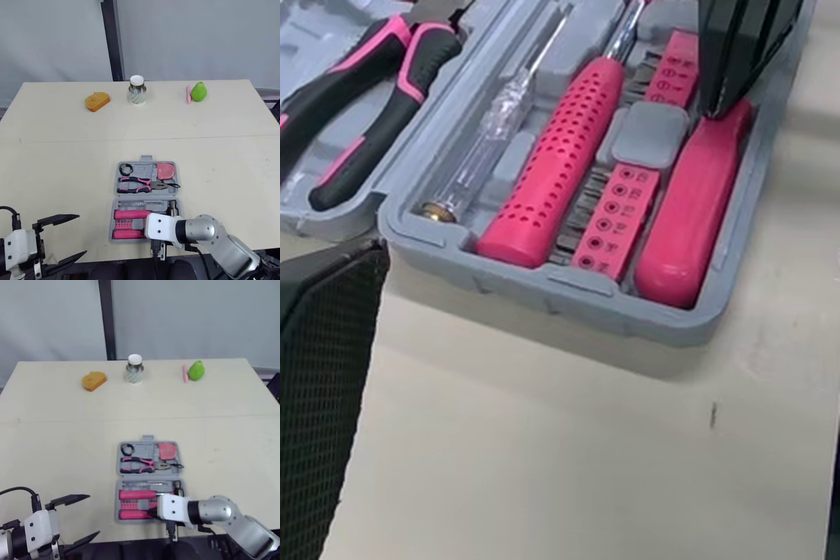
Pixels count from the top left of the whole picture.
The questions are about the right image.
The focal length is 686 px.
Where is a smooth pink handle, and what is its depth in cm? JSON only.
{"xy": [699, 200], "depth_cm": 22.5}
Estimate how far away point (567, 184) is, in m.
0.244
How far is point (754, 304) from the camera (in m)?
0.220
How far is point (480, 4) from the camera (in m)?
0.315
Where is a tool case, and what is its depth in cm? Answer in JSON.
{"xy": [289, 42], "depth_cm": 32.8}
